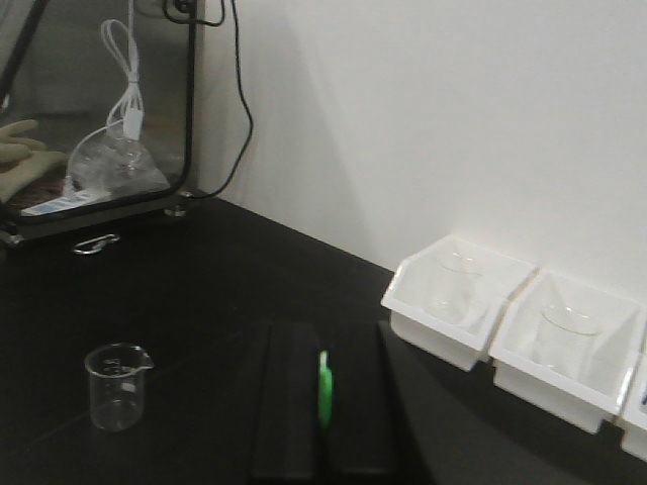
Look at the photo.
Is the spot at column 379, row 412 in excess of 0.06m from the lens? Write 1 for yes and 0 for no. 1
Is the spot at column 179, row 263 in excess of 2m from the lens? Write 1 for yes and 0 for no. 0
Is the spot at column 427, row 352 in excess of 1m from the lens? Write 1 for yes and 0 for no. 0
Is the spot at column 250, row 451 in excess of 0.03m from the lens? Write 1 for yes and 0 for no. 1
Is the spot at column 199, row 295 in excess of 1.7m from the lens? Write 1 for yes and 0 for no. 0
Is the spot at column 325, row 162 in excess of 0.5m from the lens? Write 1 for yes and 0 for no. 1
